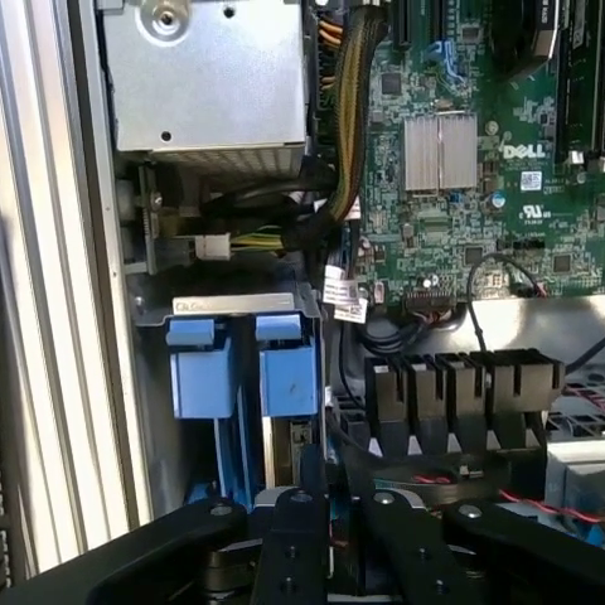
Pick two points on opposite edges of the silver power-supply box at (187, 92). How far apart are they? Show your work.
Physical span: about 6.3 cm
Endpoints: (112, 92), (305, 92)
Span in the image = 305 - 112 = 193 px
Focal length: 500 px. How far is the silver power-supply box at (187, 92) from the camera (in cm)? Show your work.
Depth = focal length * physical span / span in the image = 500 * 6.3 / 193 = 16.3 cm
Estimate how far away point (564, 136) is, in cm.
30.0
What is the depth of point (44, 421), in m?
0.362
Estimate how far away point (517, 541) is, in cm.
8.8
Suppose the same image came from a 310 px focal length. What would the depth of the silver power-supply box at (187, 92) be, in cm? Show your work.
Depth = focal length * physical span / span in the image = 310 * 6.3 / 193 = 10.1 cm
